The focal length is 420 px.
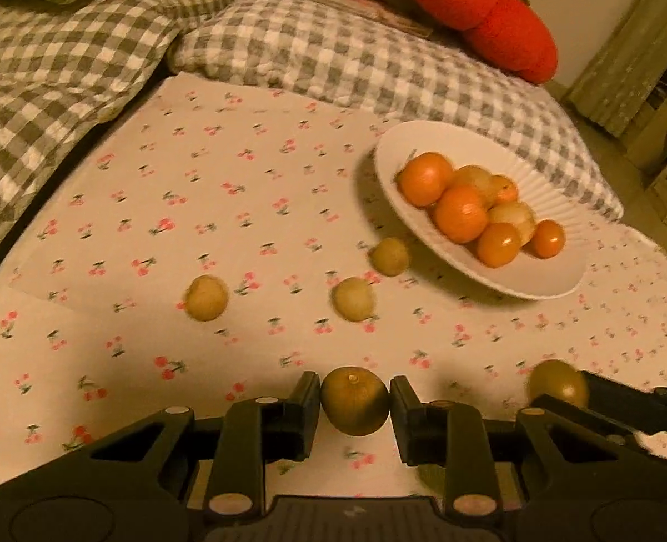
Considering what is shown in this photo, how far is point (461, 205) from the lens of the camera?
296 millimetres

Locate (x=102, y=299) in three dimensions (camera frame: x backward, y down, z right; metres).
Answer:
(-0.226, 0.016, -0.142)

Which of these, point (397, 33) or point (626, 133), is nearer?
point (397, 33)

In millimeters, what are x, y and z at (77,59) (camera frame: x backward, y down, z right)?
(-300, -203, -245)

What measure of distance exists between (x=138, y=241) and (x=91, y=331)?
0.074 meters

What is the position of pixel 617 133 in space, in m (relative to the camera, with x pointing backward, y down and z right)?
(-1.915, -0.837, 1.650)

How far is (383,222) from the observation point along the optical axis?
1.101 feet

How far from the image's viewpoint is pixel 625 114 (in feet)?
5.941

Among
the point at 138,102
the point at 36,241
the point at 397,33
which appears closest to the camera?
the point at 36,241

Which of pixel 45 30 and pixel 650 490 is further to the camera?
pixel 45 30

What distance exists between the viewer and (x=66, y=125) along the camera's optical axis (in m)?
0.253

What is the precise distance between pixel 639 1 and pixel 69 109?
101.57 inches

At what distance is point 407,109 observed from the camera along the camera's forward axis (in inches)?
16.93

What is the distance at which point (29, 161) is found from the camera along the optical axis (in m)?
0.229

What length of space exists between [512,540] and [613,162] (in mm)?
2352

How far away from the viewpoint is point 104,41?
12.12 inches

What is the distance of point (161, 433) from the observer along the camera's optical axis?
82 mm

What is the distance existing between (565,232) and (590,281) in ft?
0.277

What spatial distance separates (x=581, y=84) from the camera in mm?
1927

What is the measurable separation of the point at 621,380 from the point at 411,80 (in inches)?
15.01

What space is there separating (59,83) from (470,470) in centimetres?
42.0

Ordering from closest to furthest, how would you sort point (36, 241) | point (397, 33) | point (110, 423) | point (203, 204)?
1. point (110, 423)
2. point (36, 241)
3. point (203, 204)
4. point (397, 33)

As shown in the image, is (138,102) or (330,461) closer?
(330,461)
